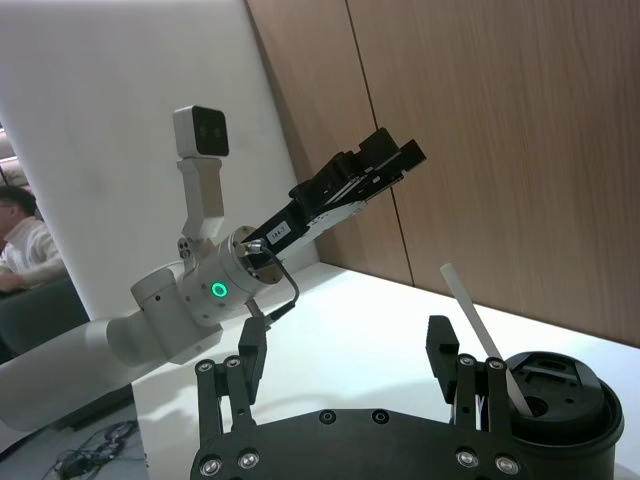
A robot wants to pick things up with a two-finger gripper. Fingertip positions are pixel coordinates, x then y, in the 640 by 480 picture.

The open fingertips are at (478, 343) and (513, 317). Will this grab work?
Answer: No

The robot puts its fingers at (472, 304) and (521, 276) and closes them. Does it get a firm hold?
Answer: No

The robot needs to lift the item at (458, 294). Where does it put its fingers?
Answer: [[437, 329], [496, 295]]

